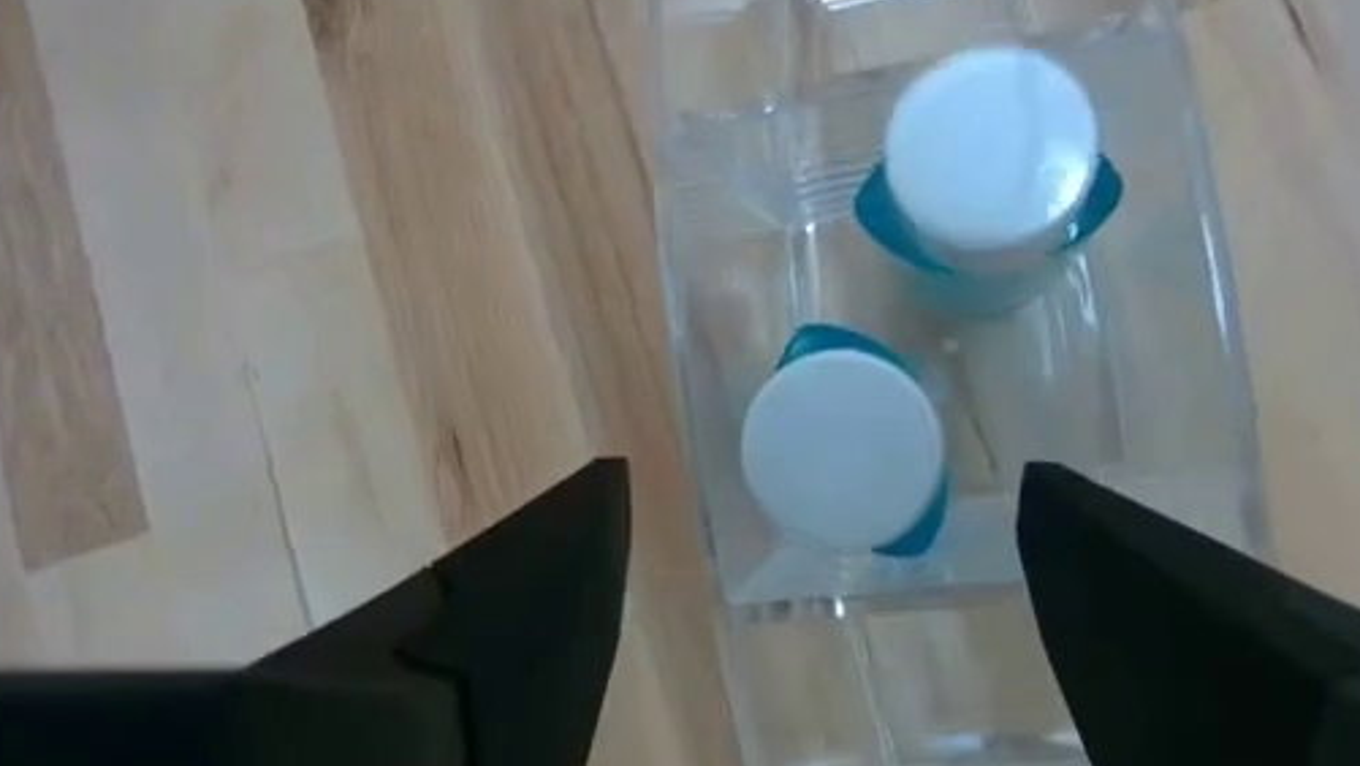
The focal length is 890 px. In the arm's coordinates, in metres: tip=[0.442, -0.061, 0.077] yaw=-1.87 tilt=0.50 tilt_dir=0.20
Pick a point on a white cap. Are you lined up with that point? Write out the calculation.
White cap: at (840, 433)
Going straight down, the gripper lands at: (827, 495)
Error right in the image ≈ 0.003 m
Error up in the image ≈ 0.008 m
Image right, in the arm's axes = (cos(yaw), sin(yaw)) = (cos(-1.87), sin(-1.87)) = (-0.295, -0.956)
Image up, in the arm's axes = (-sin(yaw), cos(yaw)) = (0.956, -0.295)
Move = error right × image right + error up × image up = 0.003 × (-0.295, -0.956) + 0.008 × (0.956, -0.295) = (0.007, -0.005) m
Goal = tip + move = (0.442, -0.061) + (0.007, -0.005) = (0.449, -0.066) m
Distance to move = √(0.007² + (-0.005)²) = 0.009 m
Lined up (within 0.02 m)? 0.009 < 0.02, so yes
